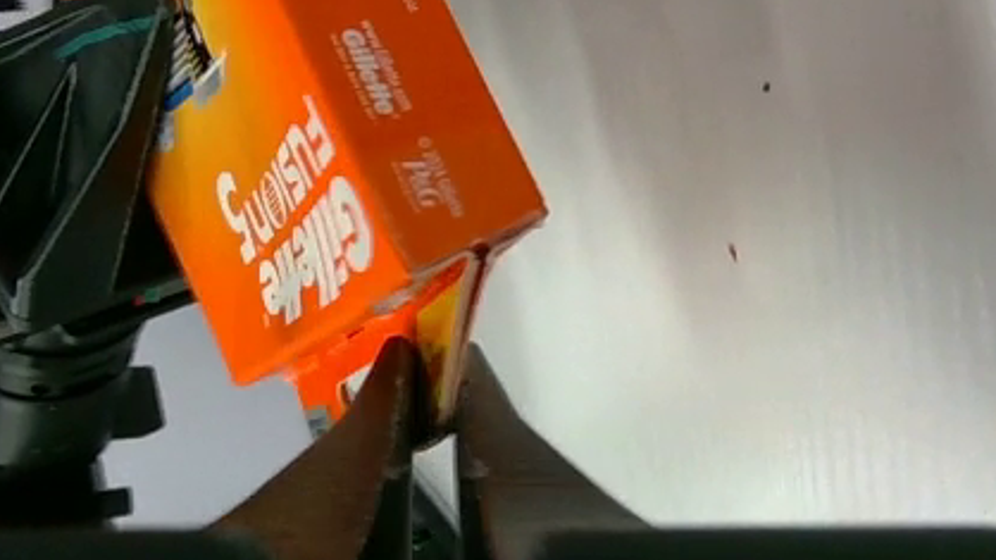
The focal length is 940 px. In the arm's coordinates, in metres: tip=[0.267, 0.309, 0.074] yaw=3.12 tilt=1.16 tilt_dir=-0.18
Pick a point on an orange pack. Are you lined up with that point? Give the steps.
Orange pack: pixel (341, 182)
Going straight down, the gripper lands at: (770, 245)
Error right in the image ≈ -0.006 m
Error up in the image ≈ 0.036 m
Image right, in the arm's axes = (cos(yaw), sin(yaw)) = (cos(3.12), sin(3.12)) = (-1.000, 0.022)
Image up, in the arm's axes = (-sin(yaw), cos(yaw)) = (-0.022, -1.000)
Move = error right · image right + error up · image up = -0.006 · (-1.000, 0.022) + 0.036 · (-0.022, -1.000) = (0.005, -0.036) m
Target = tip + move = (0.267, 0.309) + (0.005, -0.036) = (0.272, 0.273) m
Length of the move = √(0.005² + (-0.036)²) = 0.036 m
Lined up (within 0.02 m)? 0.036 ≥ 0.02, so no
